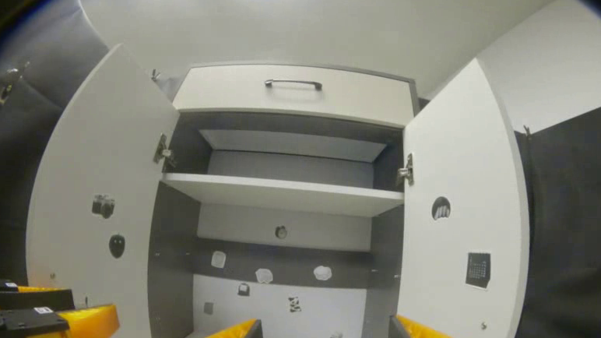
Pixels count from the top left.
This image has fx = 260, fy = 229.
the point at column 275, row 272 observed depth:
61.7 cm
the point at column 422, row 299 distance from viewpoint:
28.2 cm
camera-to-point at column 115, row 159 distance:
28.8 cm
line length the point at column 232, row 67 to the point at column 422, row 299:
62.7 cm
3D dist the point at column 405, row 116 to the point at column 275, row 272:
54.4 cm
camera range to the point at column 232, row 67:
51.7 cm
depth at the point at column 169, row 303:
44.2 cm
